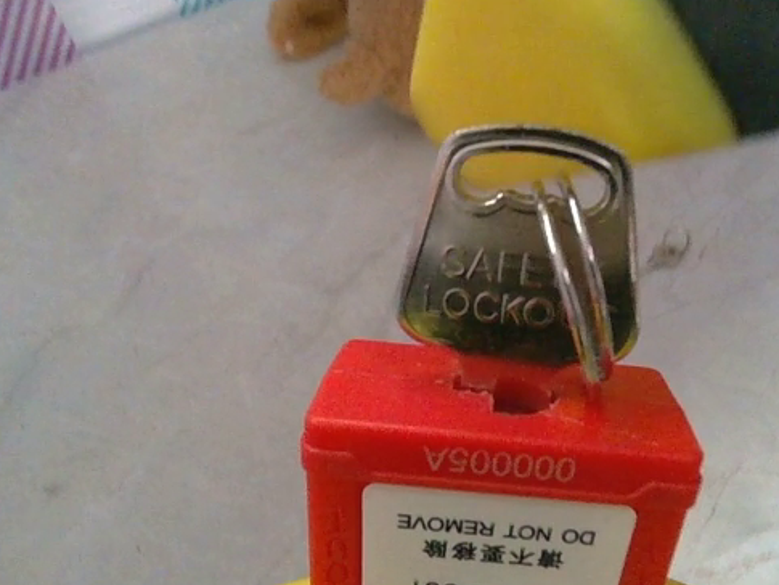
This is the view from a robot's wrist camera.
What gripper opening do I need for the large silver key? I need it in centimetres.
Answer:
2.2 centimetres
